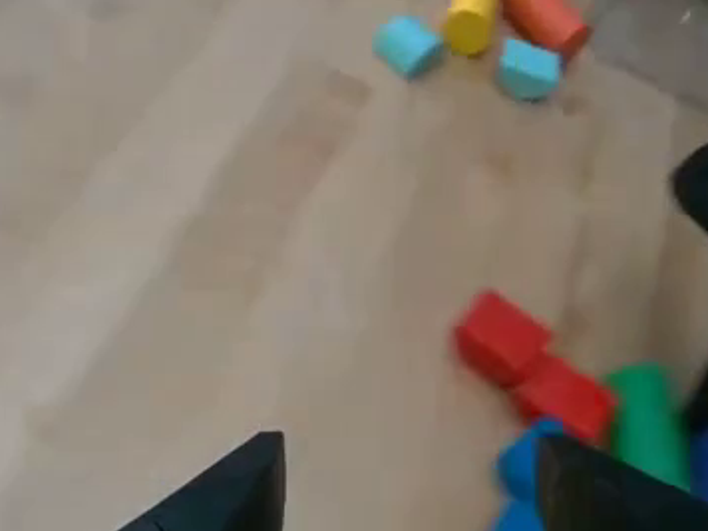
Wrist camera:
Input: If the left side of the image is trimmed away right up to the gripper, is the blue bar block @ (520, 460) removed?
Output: No
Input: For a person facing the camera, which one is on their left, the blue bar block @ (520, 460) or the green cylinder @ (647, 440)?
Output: The green cylinder
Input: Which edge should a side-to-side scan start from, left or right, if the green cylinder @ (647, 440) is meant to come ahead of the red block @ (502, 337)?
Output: Right
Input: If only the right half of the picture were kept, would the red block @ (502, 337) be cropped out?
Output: No
